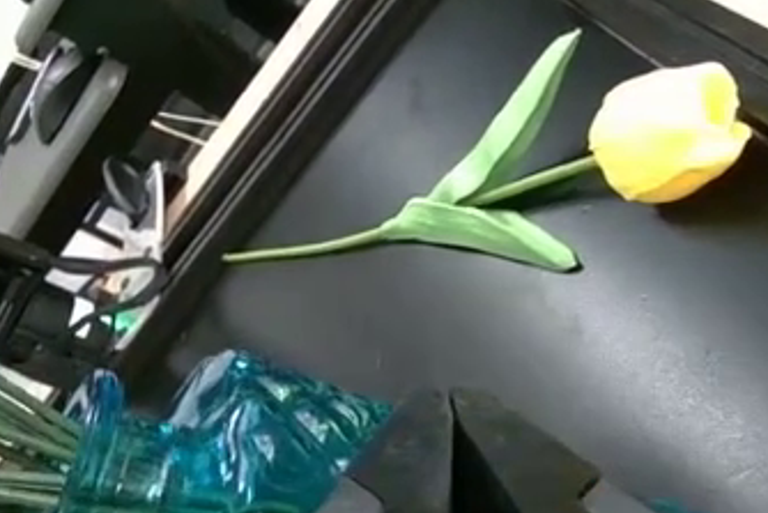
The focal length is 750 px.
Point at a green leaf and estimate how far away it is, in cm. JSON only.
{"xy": [504, 143], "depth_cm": 26.1}
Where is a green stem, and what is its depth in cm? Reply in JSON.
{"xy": [366, 238], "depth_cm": 33.5}
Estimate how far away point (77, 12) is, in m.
0.688
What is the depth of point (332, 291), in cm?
35.2
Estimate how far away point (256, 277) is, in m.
0.424
